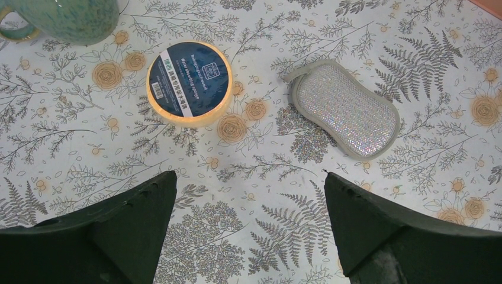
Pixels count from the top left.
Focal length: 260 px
When handing tools across in bottom-to-top image order, which of the green mug or the silvery sponge passes over last?
the green mug
If the arm slides the green mug to the right in the image, does that move it away from or toward the silvery sponge?
toward
If the green mug is to end up where the silvery sponge is now, must it go right or left in the camera view?
right
